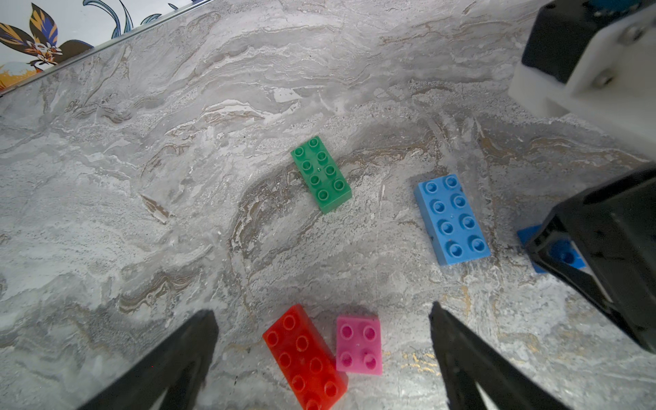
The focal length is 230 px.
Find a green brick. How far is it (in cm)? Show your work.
Location: (329, 187)
Opposite edges: (302, 144), (339, 204)
Size in the image = √((339 - 302)² + (204 - 144)²) = 70 px
Real size ≈ 6.7 cm
Depth = focal length · real size / size in the image = 230 · 6.7 / 70 = 22.0 cm
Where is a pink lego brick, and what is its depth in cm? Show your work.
Location: (358, 330)
Opposite edges: (337, 345), (381, 345)
Size in the image = 381 - 337 = 44 px
Real size ≈ 3.1 cm
Depth = focal length · real size / size in the image = 230 · 3.1 / 44 = 16.2 cm
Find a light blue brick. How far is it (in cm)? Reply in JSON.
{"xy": [449, 219], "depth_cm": 18.0}
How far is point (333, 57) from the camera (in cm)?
27.8
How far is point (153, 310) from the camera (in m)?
0.215
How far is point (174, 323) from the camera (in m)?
0.207
